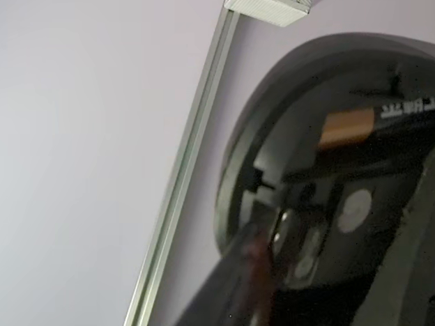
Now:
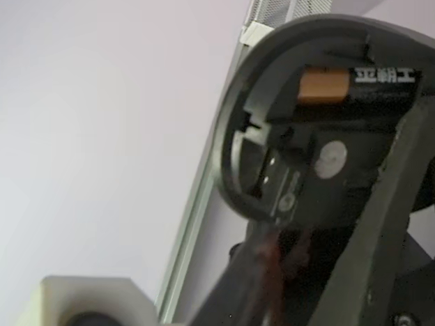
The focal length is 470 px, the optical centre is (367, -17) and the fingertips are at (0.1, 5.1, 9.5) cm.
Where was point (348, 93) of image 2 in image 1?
[372, 131]
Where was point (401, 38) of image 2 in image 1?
[429, 63]
